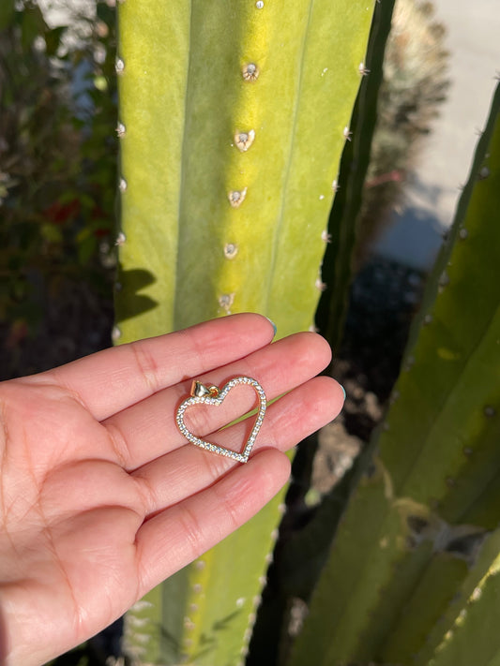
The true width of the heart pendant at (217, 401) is 2.5 cm.
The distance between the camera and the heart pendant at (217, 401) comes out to 27.8 cm.
